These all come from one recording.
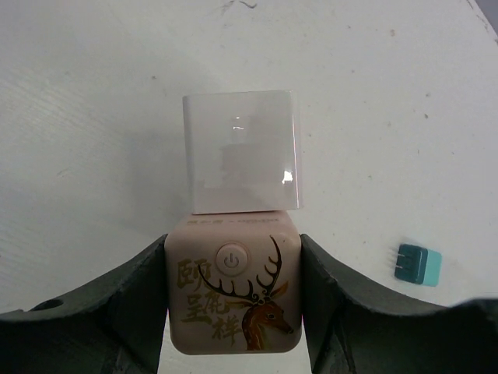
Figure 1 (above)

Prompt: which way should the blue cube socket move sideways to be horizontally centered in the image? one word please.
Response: left

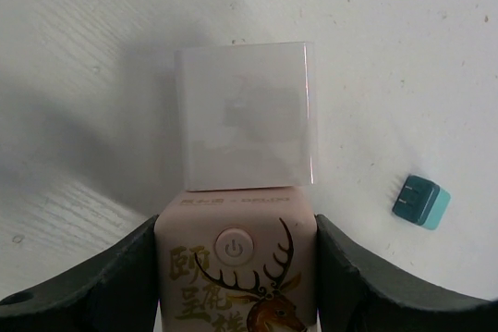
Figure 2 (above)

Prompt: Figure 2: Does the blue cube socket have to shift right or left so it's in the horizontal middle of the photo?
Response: left

